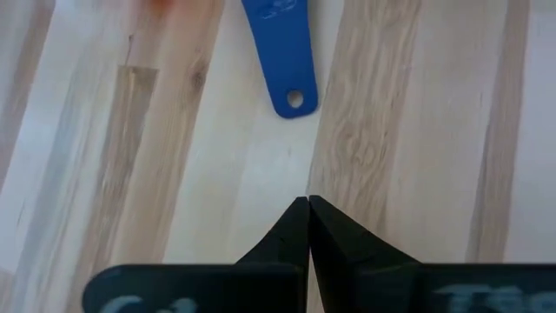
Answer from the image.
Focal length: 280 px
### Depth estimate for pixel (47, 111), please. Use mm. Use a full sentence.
Pixel (47, 111) lies at roughly 244mm from the camera.

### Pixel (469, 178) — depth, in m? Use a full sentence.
The estimated depth of pixel (469, 178) from the camera is 0.149m.

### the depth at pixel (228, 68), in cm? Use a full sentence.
Pixel (228, 68) sits 19.8cm from the camera.

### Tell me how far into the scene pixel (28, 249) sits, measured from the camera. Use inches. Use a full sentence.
The distance from the camera to pixel (28, 249) is 9.0in.

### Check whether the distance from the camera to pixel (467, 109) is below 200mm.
yes

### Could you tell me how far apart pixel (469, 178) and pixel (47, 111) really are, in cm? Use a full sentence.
Pixel (47, 111) lies at a distance from pixel (469, 178) of about 32.4cm.

